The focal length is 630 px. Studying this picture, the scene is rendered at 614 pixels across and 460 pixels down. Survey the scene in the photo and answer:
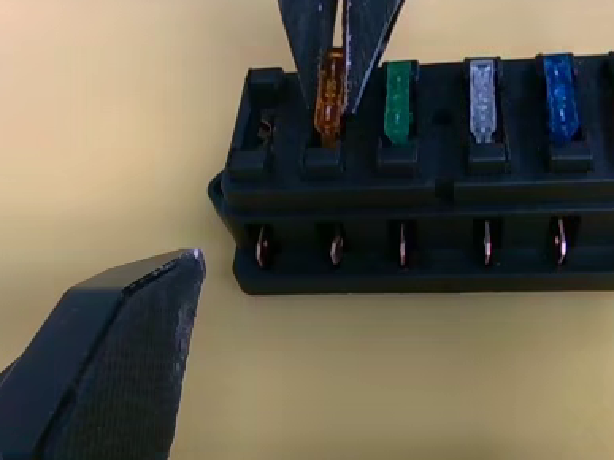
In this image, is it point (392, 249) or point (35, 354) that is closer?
point (35, 354)

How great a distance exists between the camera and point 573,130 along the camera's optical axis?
0.375 feet

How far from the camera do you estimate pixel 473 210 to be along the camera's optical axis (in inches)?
4.74

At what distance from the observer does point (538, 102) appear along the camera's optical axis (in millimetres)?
125

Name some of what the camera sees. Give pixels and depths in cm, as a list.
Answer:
- amber fuse (330, 115): 12.1 cm

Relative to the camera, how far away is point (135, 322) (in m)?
0.077

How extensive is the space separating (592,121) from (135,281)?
9.3cm

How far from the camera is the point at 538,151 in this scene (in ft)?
0.389

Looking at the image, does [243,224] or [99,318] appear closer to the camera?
[99,318]

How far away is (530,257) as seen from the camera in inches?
5.02

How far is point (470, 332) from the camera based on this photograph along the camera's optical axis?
13.0 cm

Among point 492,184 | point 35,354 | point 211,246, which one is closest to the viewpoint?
point 35,354

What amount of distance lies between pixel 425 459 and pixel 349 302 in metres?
0.038

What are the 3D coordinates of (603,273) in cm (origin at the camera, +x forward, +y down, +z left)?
(12.3, 0.9, -6.1)

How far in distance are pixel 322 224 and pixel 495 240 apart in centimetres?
3.6

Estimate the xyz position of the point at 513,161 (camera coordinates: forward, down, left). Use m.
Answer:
(0.118, -0.013, -0.040)

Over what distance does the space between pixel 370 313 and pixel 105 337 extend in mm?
77

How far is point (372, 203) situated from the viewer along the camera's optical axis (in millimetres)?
123
